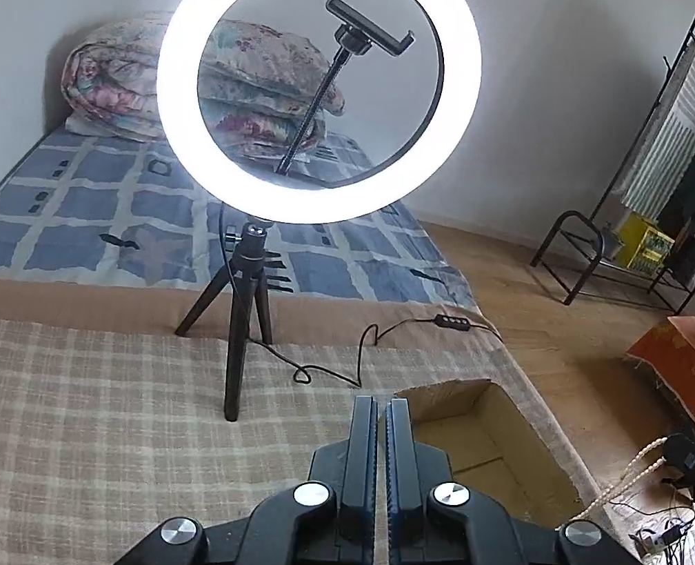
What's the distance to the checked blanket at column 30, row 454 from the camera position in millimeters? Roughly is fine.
297

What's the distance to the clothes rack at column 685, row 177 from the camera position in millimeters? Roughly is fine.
1719

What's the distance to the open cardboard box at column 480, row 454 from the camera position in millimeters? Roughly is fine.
488

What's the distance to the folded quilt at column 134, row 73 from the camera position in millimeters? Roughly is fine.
845

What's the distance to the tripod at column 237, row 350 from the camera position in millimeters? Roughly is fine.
427

